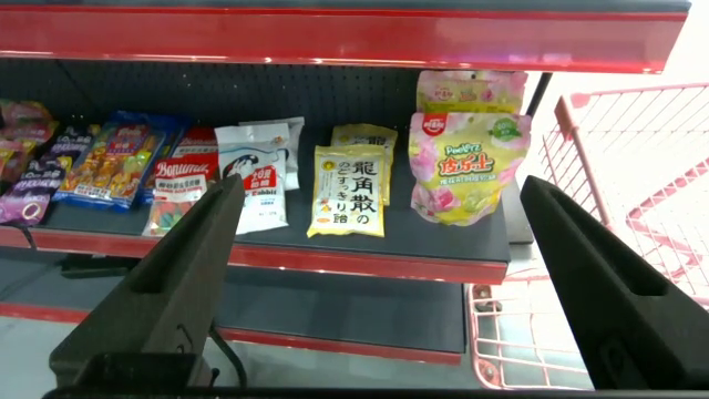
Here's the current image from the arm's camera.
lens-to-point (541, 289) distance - 1000 mm
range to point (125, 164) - 712 mm
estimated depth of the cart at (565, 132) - 487 mm
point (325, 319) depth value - 952 mm
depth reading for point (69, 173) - 708 mm
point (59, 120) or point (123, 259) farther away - point (123, 259)
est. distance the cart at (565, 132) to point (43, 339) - 1405 mm
